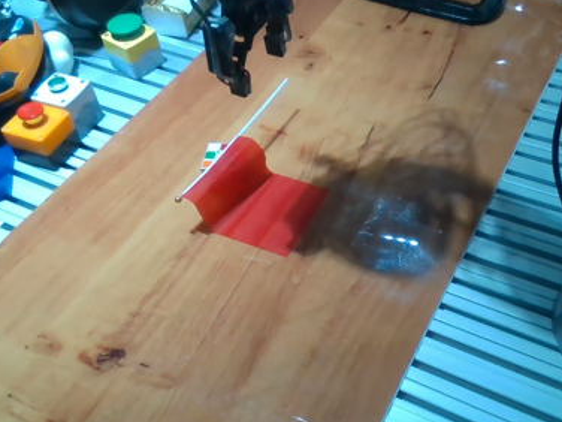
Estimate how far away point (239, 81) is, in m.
0.794
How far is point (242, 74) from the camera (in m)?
0.786
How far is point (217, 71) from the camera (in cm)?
76.2
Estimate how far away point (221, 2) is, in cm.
73.6
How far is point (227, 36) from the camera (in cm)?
73.3
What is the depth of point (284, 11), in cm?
83.6
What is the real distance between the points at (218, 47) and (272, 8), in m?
0.091
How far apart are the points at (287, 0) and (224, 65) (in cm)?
13.4
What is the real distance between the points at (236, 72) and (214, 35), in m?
0.061
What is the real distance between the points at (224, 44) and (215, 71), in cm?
4.0
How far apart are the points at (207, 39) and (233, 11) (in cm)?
4.2
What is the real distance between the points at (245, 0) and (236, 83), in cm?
9.9
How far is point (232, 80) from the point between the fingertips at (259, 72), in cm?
6.0
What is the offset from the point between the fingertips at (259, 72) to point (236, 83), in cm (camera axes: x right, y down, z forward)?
-1.9, 2.3, -5.2
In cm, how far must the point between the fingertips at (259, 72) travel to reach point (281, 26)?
6.2
